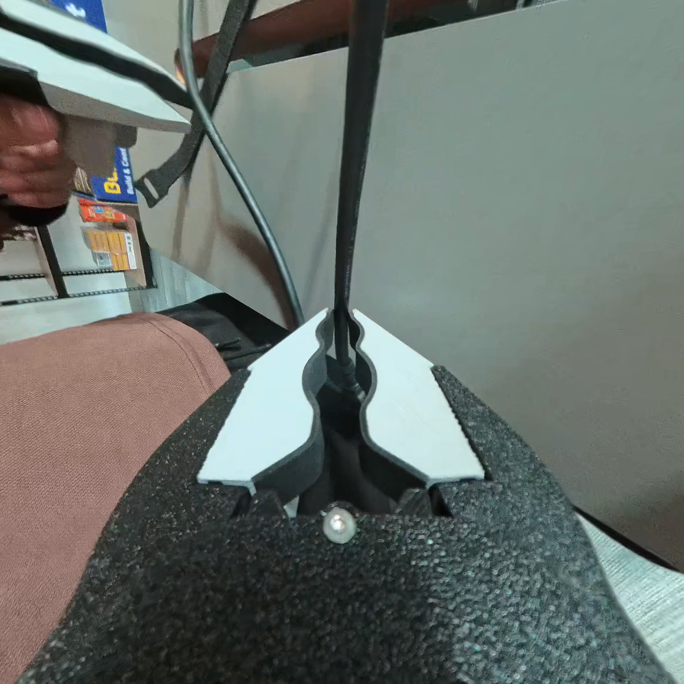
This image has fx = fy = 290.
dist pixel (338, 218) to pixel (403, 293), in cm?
The estimated distance from pixel (403, 293) to pixel (338, 218) is 6.1 cm.

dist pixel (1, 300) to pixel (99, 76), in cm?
The estimated distance from pixel (99, 76) to pixel (1, 300) is 318.3 cm.

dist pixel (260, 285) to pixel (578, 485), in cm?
The estimated distance from pixel (578, 485) to pixel (260, 285) is 22.1 cm.

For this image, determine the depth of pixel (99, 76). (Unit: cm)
From the viewpoint of this photo, pixel (99, 76) is 14.8 cm away.

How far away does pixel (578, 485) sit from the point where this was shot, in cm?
The z-distance from the camera to pixel (578, 485) is 11.5 cm.

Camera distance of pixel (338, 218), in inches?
Along the camera's viewing axis, pixel (338, 218) is 3.8 in out.

